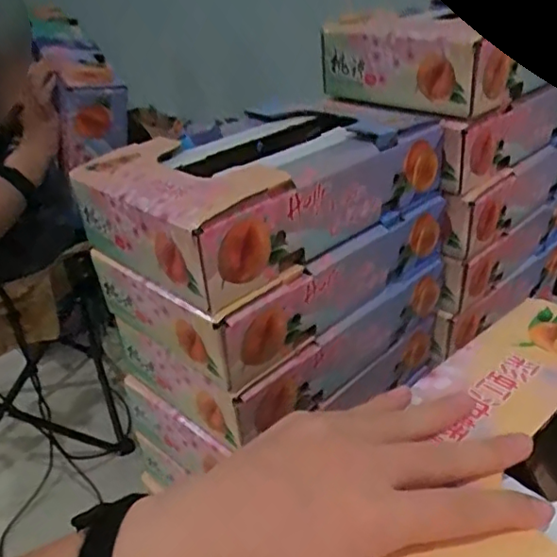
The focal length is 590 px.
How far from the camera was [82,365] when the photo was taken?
58.25 inches

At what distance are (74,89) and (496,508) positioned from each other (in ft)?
2.877

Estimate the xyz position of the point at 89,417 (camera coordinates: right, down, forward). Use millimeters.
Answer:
(-419, 308, 1297)

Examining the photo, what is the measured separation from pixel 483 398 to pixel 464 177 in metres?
0.541

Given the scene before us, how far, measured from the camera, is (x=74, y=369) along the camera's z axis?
148.1cm

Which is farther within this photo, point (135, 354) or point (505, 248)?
point (505, 248)

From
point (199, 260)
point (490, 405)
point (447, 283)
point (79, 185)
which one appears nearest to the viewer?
point (490, 405)

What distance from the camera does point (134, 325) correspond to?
0.736 metres

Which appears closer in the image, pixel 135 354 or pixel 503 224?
pixel 135 354

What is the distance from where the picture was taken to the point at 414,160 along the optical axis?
0.763 metres

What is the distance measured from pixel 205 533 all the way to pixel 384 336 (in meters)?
0.588

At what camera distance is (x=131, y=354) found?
0.779m

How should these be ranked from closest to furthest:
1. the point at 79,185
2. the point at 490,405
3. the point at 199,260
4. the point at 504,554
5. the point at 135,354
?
the point at 504,554 < the point at 490,405 < the point at 199,260 < the point at 79,185 < the point at 135,354

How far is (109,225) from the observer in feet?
2.223

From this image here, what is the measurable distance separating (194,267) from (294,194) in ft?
0.447

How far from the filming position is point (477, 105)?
0.775 m

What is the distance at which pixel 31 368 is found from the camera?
3.414 feet

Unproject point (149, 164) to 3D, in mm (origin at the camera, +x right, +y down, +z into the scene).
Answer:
(-146, -129, 665)

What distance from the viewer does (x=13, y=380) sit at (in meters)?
1.033

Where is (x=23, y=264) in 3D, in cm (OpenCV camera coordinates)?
(-47.1, -2.5, 108.0)

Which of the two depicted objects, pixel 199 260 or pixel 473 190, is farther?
pixel 473 190

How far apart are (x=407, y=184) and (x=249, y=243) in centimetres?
27.8
